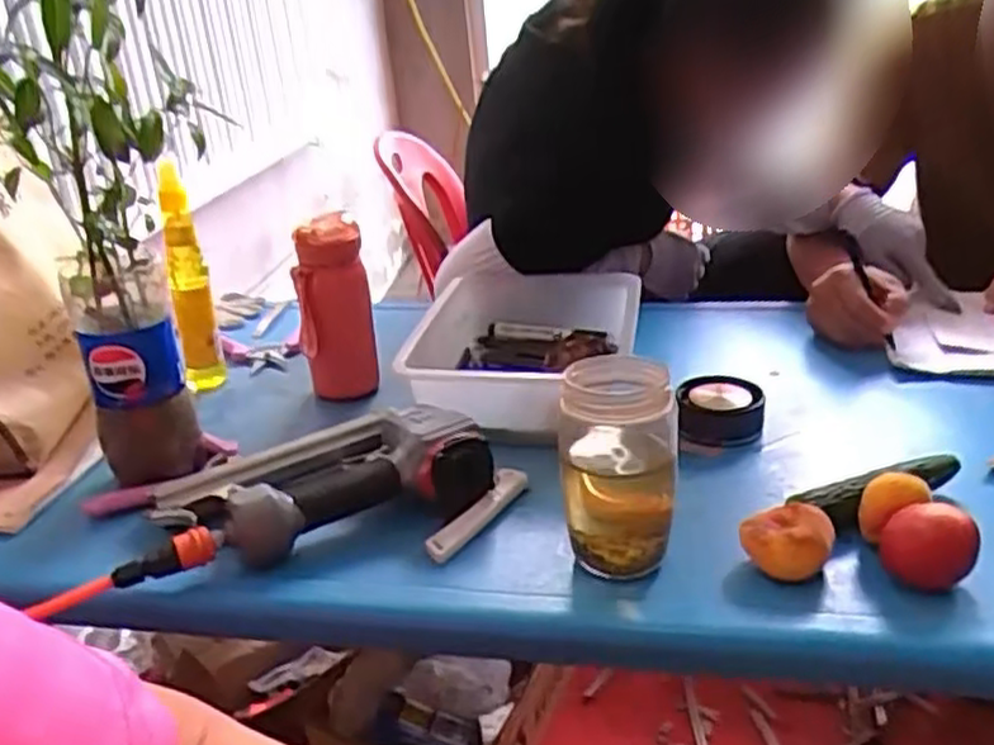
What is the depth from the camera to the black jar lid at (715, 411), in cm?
75.6
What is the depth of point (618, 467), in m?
0.561
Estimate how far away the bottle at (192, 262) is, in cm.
82.8
